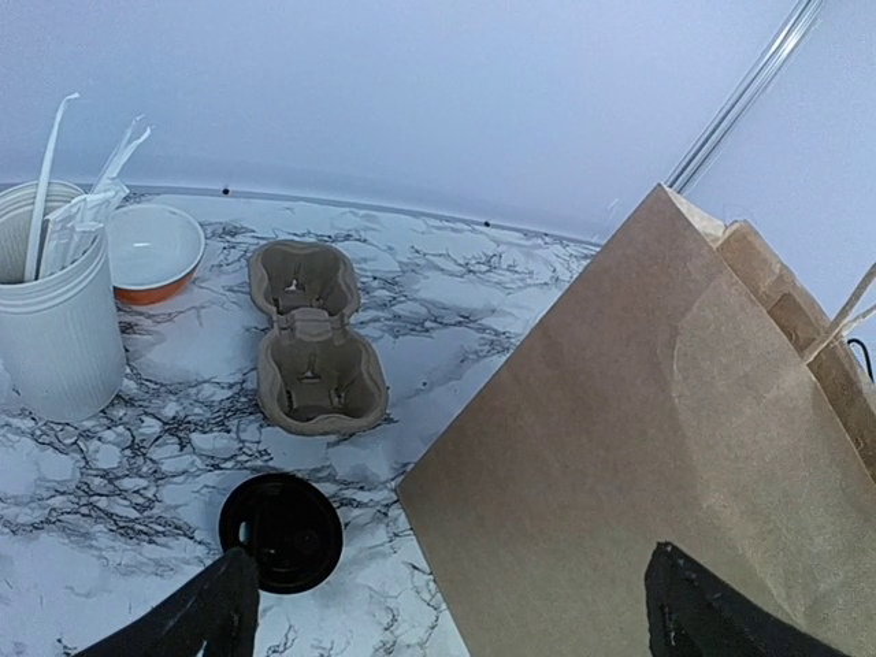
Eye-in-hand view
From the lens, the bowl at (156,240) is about 38.7 cm away.
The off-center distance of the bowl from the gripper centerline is 28.6 cm to the left.
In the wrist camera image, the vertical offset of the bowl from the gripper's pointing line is 1.3 cm up.
